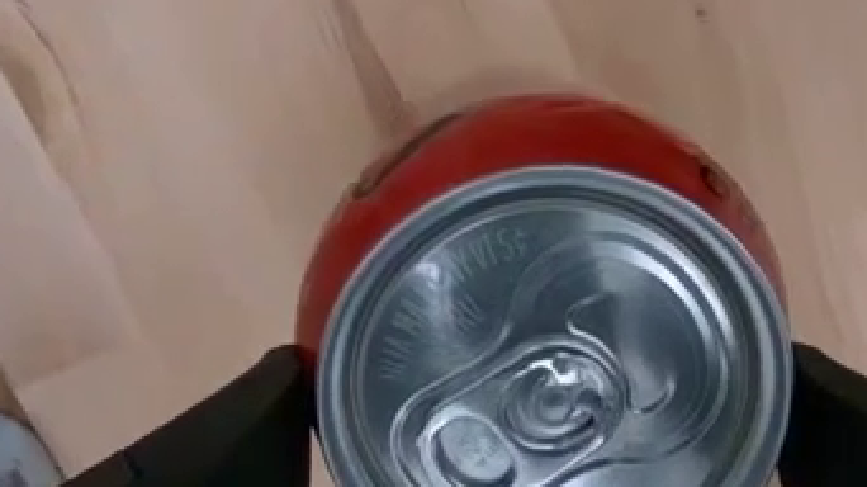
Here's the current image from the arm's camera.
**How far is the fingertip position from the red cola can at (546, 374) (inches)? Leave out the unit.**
0.5

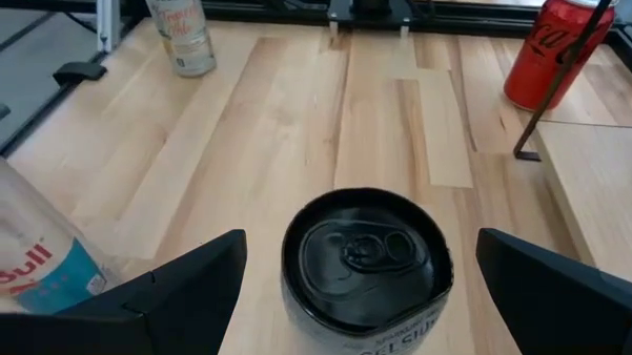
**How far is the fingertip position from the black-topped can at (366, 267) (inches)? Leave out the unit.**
0.3

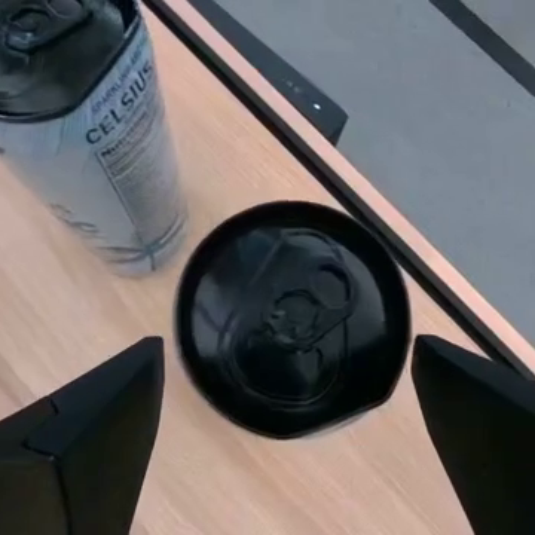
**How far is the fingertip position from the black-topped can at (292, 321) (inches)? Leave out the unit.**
0.3

